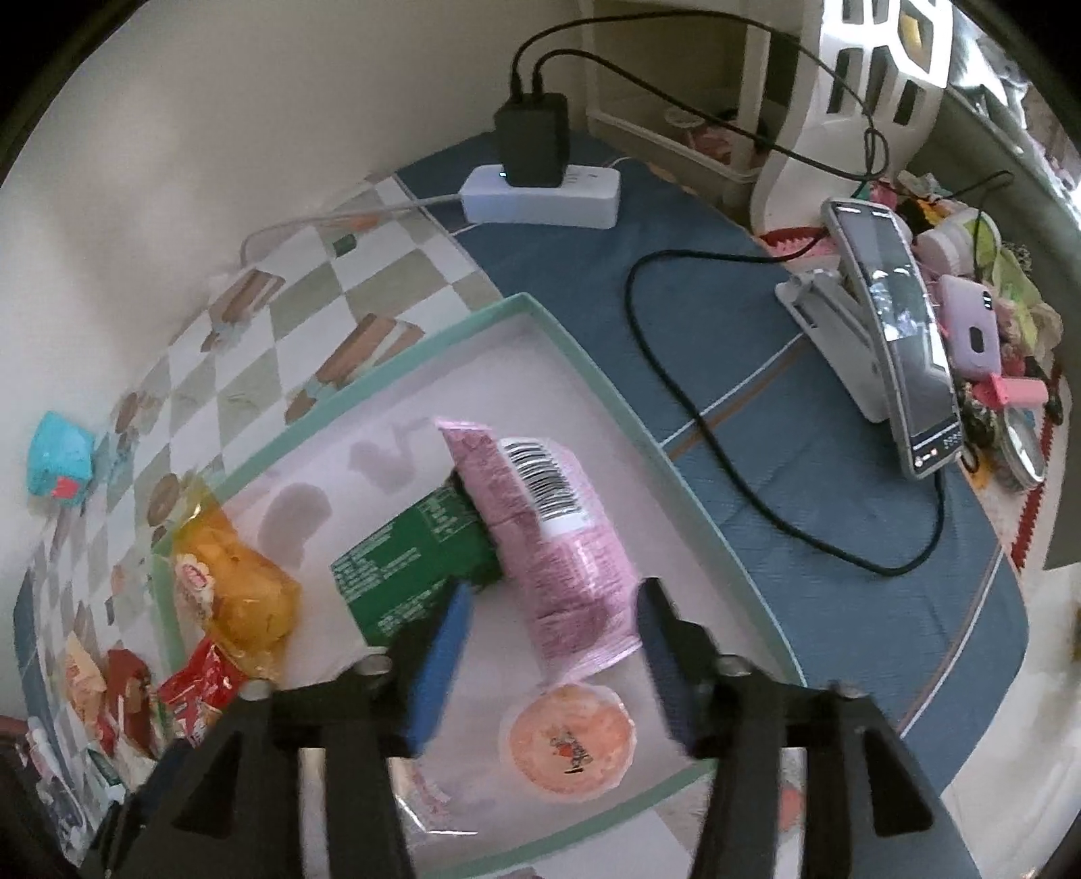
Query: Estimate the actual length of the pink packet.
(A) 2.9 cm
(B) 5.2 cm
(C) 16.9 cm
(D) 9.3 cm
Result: D
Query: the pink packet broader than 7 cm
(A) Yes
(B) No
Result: B
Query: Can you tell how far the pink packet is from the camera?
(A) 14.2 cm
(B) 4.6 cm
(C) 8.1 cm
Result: A
